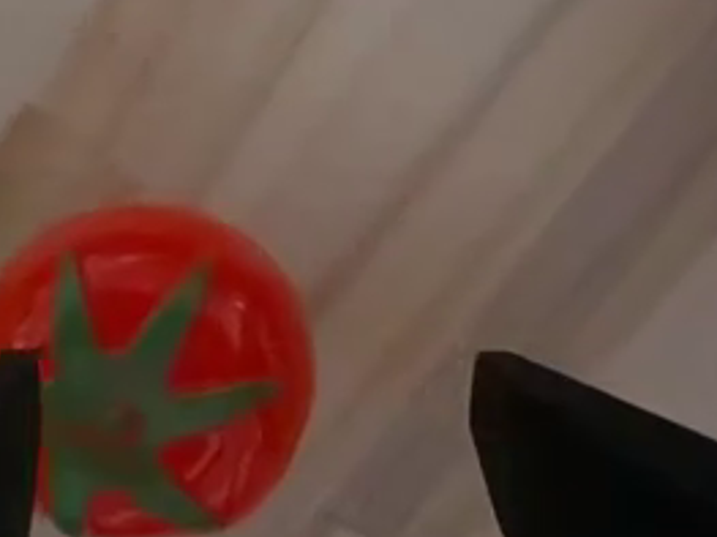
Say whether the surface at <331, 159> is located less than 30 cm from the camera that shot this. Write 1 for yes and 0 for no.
1

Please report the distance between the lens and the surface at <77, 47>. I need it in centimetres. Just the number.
15.6

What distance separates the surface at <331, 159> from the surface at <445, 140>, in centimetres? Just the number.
2.1

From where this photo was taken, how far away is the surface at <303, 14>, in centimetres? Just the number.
16.2

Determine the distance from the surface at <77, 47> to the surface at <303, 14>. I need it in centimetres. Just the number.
4.2

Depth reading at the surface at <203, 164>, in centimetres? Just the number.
16.3

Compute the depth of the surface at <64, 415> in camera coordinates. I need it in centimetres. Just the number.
11.9

